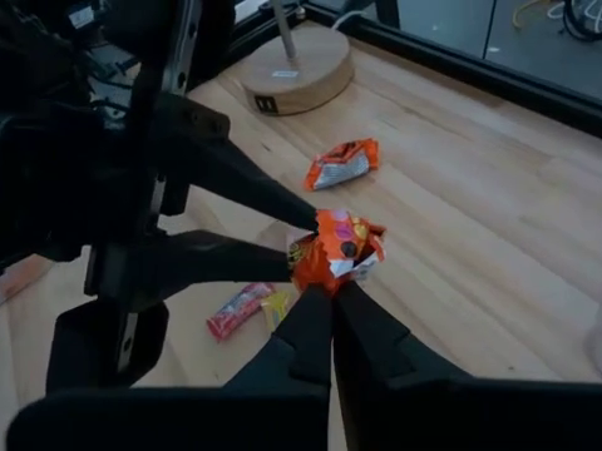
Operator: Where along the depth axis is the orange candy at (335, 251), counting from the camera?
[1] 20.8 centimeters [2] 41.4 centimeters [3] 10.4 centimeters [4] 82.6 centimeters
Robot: 3
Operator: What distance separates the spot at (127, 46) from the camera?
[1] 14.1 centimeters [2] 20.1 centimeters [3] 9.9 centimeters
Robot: 1
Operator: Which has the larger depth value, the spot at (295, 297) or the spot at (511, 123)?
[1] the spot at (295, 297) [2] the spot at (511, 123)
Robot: 2
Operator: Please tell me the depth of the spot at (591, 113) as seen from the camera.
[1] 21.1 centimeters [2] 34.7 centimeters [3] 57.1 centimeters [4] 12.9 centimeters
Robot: 2
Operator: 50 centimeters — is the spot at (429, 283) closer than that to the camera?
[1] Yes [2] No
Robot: 1
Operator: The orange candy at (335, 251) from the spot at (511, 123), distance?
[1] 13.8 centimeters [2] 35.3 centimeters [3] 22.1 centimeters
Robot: 2
